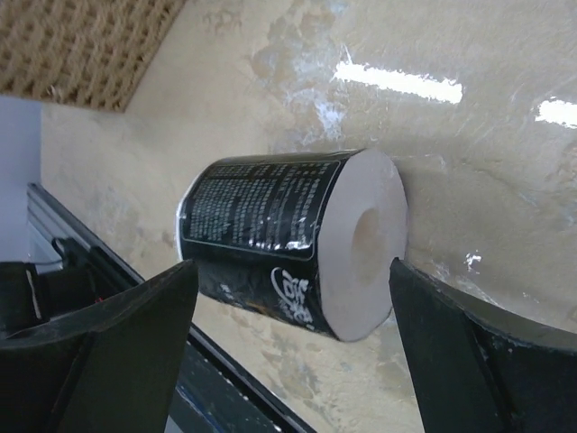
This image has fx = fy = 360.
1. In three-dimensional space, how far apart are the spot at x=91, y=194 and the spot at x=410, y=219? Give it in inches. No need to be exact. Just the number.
18
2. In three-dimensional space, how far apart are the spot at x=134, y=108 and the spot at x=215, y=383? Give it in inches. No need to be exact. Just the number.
12
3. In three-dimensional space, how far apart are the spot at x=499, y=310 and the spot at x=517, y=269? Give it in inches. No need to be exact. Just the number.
5
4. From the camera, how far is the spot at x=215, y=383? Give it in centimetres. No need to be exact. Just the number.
36
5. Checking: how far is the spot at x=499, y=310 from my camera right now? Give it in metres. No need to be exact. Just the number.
0.09
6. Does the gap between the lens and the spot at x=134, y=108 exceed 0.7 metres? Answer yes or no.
No.
